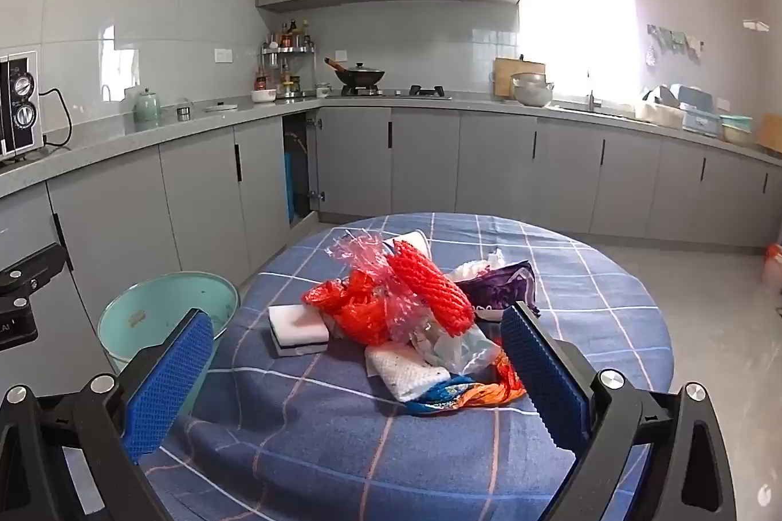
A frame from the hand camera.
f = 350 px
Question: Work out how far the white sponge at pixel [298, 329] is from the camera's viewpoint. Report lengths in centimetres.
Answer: 34.1 centimetres

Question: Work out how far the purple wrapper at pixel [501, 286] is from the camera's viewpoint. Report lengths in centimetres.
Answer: 29.6 centimetres

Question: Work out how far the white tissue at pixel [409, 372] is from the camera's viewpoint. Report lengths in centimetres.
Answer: 26.7 centimetres

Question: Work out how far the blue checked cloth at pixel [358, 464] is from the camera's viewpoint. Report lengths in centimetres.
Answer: 21.6 centimetres

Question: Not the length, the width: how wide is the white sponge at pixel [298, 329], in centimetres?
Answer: 5.8 centimetres

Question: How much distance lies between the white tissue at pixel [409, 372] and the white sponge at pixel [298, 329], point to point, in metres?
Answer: 0.127 metres

